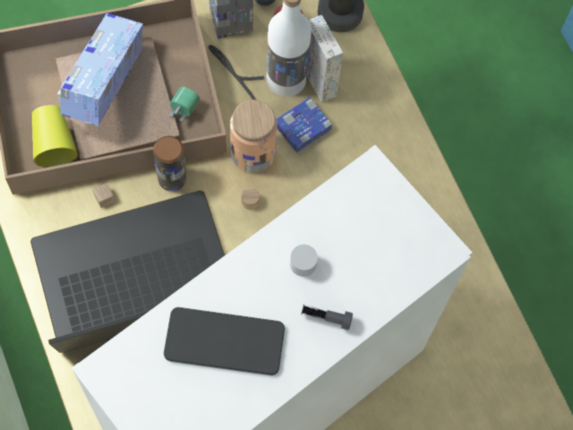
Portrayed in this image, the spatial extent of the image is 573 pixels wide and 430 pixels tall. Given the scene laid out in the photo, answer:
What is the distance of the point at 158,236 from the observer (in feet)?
7.272

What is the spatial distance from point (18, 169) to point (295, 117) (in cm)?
51.9

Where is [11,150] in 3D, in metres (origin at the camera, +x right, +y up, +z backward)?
(-0.509, 0.120, -2.279)

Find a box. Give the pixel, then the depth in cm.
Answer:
(101, 69), 219.7 cm

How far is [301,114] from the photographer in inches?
90.63

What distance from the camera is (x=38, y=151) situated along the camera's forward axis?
2.205 m

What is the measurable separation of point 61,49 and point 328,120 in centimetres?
53.2

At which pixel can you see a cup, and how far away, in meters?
(51, 138), 2.206 meters

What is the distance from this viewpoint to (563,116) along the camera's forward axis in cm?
308.0

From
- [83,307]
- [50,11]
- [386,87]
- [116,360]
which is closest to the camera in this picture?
[116,360]

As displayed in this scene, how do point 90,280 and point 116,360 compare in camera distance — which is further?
point 90,280

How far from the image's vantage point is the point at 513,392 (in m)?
2.145

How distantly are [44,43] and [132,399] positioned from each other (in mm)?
967

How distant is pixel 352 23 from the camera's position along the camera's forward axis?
7.787 feet

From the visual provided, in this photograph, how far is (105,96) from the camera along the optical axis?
2.183 meters

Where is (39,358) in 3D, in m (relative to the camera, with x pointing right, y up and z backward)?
(-0.562, -0.327, -2.804)

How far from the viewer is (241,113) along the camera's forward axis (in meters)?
2.165

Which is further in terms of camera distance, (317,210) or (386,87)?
(386,87)

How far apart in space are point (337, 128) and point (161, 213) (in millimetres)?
372
